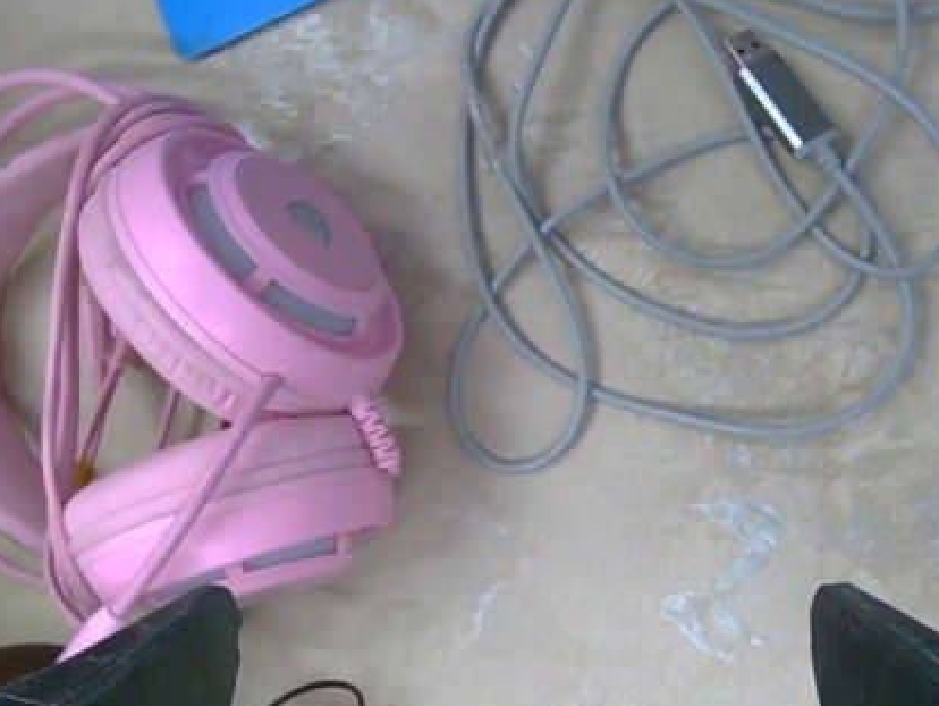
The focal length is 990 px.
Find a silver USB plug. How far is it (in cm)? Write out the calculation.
Position in the image: (779, 98)
Endpoints: (730, 37), (811, 143)
Size in the image = sqrt((811 - 730)**2 + (143 - 37)**2) = 133 px
True size ~ 4.5 cm
Distance = focal length * true size / size in the image = 990 * 4.5 / 133 = 33.5 cm
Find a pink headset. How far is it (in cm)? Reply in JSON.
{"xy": [216, 269], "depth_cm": 26.8}
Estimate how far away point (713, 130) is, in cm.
33.2
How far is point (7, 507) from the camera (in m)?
0.351
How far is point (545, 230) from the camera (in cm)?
34.2
